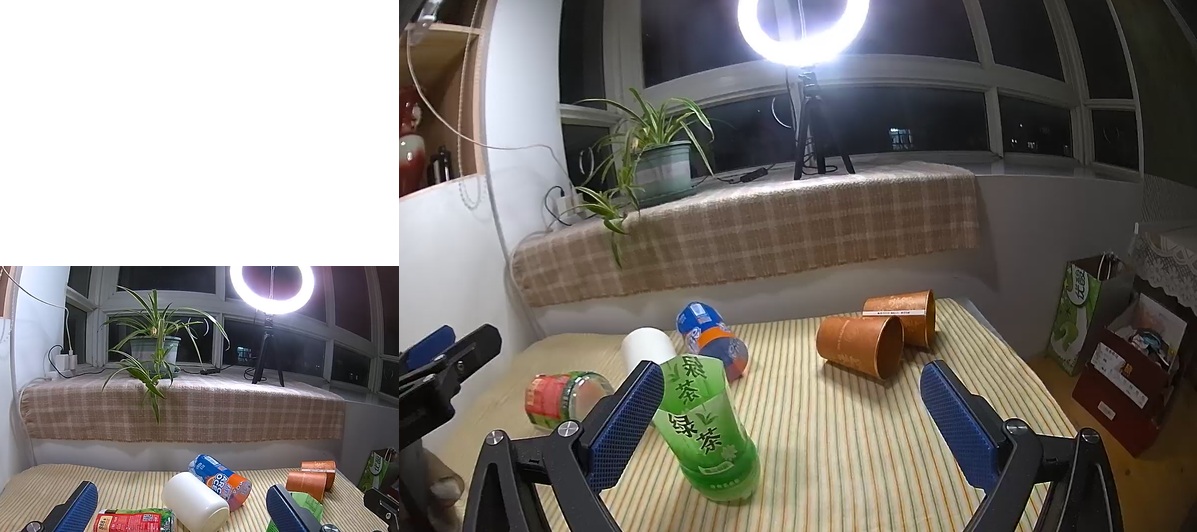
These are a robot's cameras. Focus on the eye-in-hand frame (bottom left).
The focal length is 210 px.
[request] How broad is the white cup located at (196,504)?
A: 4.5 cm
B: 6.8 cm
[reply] B
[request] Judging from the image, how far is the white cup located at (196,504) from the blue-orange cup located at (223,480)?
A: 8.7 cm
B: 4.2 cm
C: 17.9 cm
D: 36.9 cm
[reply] A
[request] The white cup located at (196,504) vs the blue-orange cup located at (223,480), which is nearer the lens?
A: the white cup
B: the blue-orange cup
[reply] A
